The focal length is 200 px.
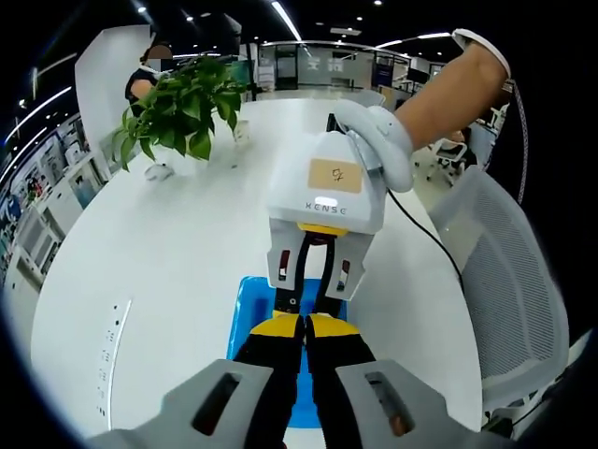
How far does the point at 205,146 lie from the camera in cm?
40.2

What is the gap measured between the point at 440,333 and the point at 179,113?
642 millimetres

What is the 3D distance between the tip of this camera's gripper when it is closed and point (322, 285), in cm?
5.1

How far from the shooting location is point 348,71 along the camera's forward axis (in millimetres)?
4593

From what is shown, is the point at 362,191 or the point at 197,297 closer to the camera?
the point at 362,191

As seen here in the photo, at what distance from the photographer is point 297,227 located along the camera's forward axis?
6.20 inches

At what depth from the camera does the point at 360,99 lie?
1.014m

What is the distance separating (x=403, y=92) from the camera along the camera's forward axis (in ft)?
11.692

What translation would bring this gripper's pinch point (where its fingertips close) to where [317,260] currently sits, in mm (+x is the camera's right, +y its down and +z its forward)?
(19, -3, 189)

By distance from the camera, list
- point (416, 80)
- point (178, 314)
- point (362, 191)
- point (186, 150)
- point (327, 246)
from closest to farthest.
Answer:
1. point (362, 191)
2. point (327, 246)
3. point (178, 314)
4. point (186, 150)
5. point (416, 80)

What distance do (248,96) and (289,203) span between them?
1.866 m

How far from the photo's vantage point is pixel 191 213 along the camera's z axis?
15.13 inches

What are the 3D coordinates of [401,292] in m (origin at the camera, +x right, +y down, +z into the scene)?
(0.149, 0.102, 0.258)

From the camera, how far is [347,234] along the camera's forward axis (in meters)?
0.152

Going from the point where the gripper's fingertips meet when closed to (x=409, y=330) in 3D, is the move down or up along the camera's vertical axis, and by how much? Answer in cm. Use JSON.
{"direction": "down", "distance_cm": 8.7}

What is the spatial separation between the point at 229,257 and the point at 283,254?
7.10 inches

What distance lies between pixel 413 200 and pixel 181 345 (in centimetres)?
53.0

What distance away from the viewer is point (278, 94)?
472.7cm

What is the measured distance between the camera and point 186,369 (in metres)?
0.172

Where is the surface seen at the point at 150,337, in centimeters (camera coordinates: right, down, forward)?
(-22.7, 16.9, 19.2)

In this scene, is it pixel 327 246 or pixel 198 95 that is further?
pixel 198 95

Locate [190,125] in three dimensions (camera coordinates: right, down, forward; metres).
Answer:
(-0.266, -0.234, 0.368)

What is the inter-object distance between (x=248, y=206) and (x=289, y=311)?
11.10 inches

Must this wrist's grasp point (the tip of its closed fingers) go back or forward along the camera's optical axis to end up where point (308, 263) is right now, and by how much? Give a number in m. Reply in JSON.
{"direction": "forward", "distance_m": 0.185}

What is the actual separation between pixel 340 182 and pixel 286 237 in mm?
81

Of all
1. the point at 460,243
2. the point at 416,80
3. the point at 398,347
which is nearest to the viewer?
the point at 398,347

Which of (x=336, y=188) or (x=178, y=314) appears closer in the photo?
(x=336, y=188)
